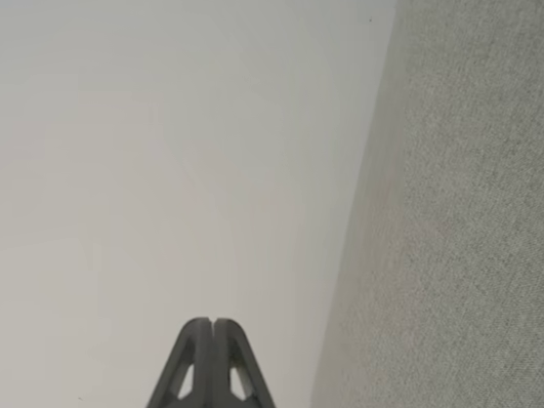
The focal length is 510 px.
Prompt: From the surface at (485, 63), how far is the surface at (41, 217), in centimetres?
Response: 46.9 cm

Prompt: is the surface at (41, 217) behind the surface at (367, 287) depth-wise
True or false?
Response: True

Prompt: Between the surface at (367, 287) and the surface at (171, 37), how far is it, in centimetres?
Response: 31.9 cm

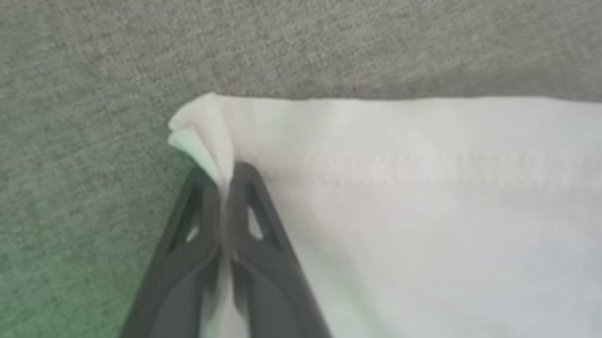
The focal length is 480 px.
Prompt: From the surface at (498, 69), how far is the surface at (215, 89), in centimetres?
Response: 6.8 cm

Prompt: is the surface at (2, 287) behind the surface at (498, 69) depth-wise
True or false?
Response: False

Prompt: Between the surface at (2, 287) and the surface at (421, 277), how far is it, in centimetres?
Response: 8.5 cm

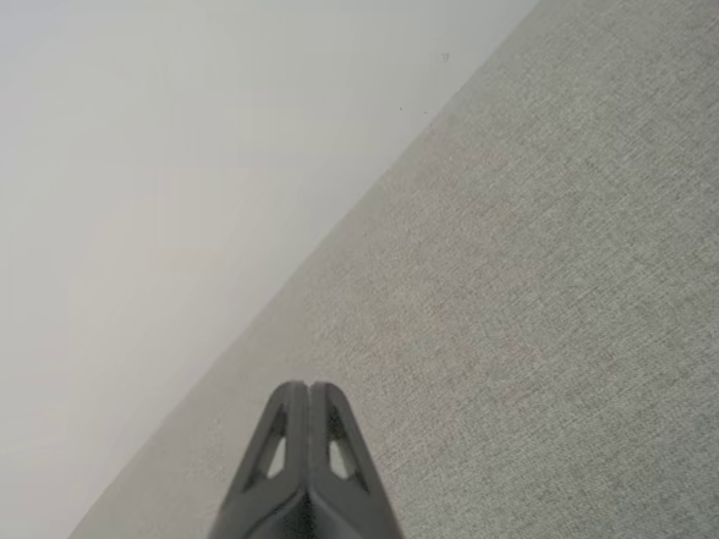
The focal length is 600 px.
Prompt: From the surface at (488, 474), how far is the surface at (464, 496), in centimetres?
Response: 1.3 cm

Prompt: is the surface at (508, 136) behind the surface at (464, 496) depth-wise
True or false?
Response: True

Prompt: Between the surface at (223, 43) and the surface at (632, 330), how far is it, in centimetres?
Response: 46.4 cm

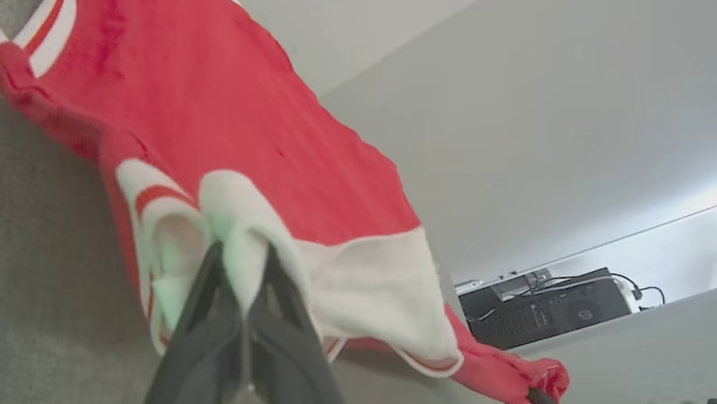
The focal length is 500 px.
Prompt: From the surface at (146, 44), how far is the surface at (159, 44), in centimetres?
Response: 1.2 cm

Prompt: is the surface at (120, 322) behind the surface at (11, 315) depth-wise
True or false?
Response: True

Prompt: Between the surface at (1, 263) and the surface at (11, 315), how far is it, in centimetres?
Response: 1.6 cm

